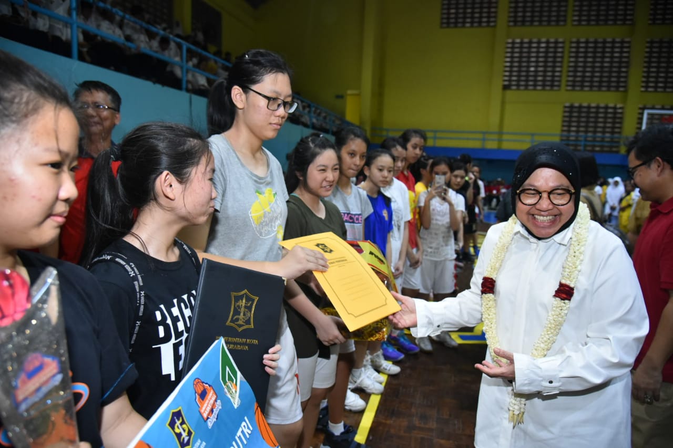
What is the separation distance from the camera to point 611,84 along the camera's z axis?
1259 centimetres

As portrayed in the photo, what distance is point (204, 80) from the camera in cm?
699

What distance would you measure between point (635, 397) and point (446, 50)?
13.7m

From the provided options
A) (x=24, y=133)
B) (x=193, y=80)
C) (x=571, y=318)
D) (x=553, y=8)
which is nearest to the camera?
(x=24, y=133)

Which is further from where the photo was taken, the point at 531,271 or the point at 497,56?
the point at 497,56

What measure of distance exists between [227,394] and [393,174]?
2.51 meters

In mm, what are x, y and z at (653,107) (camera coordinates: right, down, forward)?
(9575, -3522, 12297)

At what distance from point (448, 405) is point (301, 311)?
66.1 inches

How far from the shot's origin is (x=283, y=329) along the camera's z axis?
1.51 meters

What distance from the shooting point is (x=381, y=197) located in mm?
3074

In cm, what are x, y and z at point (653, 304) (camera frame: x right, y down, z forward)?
(134, 34, 172)

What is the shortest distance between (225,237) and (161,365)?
49 cm

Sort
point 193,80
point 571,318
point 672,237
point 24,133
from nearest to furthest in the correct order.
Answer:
point 24,133 → point 571,318 → point 672,237 → point 193,80

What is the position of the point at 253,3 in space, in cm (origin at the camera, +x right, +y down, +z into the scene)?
(-275, -734, 1355)

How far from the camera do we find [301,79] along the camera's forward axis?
1423 centimetres

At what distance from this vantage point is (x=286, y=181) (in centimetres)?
221

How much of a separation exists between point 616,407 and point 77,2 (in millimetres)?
4698

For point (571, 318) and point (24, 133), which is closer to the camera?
point (24, 133)

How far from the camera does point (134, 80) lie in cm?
420

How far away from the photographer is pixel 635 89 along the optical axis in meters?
12.4

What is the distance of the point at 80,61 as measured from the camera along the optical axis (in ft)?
11.9

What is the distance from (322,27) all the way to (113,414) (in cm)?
1474

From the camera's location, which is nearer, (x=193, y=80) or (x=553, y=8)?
(x=193, y=80)
